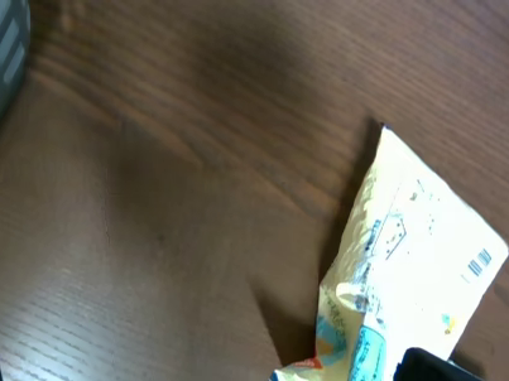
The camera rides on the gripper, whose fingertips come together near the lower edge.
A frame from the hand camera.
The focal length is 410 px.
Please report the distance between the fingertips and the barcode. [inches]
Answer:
9.9 inches
